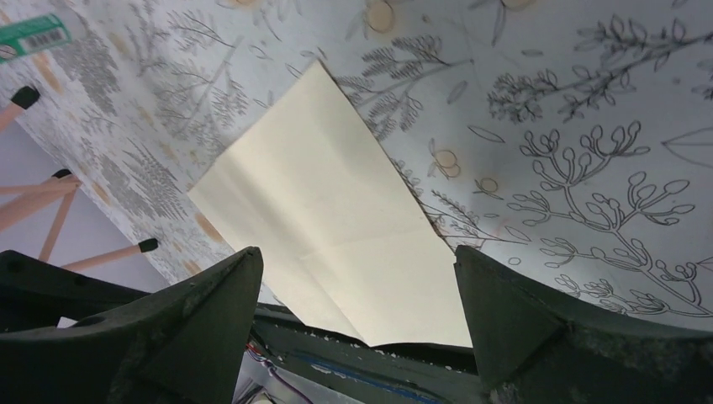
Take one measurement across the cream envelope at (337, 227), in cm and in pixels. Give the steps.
Real span ≈ 18.9 cm
Endpoints: (252, 128), (437, 343)
Apparent span = √((437 - 252)² + (343 - 128)²) = 284 px
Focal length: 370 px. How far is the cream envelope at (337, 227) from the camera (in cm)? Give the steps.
Distance = focal length × real span / apparent span = 370 × 18.9 / 284 = 24.6 cm
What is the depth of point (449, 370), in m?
0.26
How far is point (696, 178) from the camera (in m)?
0.10
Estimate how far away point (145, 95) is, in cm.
27.8
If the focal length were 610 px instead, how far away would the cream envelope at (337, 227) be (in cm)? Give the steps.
Distance = focal length × real span / apparent span = 610 × 18.9 / 284 = 40.6 cm
